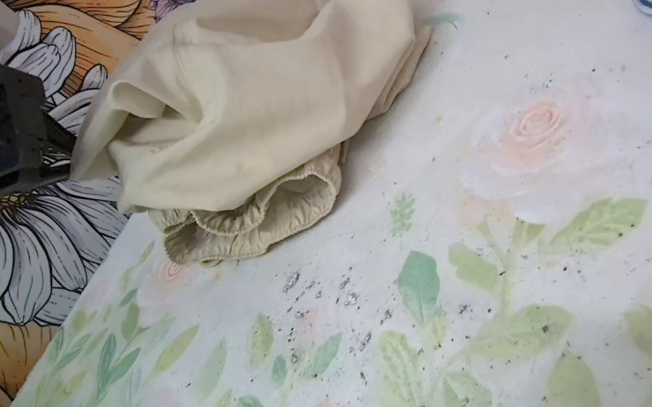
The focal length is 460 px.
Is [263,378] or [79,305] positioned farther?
[79,305]

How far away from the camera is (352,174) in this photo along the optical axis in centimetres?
40.3

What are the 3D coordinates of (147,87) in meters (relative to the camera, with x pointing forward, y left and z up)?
(0.380, 0.120, 0.075)

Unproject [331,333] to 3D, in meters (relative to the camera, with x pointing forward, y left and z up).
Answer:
(0.321, -0.006, -0.085)

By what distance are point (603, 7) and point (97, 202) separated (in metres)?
0.652

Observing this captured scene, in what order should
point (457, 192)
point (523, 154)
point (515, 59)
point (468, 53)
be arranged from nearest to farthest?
point (523, 154) < point (457, 192) < point (515, 59) < point (468, 53)

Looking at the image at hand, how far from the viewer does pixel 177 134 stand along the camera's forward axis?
0.394 m

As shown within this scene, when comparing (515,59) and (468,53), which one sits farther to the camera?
(468,53)

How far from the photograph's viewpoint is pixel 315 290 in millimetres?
355

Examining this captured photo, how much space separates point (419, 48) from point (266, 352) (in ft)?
0.907

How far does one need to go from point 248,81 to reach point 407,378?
22.6 cm

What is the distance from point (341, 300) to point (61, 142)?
0.260 m

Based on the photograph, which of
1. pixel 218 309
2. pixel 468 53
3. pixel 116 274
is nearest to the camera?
pixel 468 53

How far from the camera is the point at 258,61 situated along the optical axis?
36.6cm

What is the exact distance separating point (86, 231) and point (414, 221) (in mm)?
530

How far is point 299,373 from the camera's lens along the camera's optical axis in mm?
320

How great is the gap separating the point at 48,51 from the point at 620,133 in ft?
2.201

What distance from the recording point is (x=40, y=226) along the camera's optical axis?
0.674 meters

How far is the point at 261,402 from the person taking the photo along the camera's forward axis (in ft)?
1.089

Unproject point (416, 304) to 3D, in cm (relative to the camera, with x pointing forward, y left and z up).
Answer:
(28.3, -5.8, -6.1)

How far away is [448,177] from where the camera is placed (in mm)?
322

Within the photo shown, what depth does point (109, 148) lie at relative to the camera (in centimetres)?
42.9

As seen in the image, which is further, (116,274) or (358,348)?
(116,274)
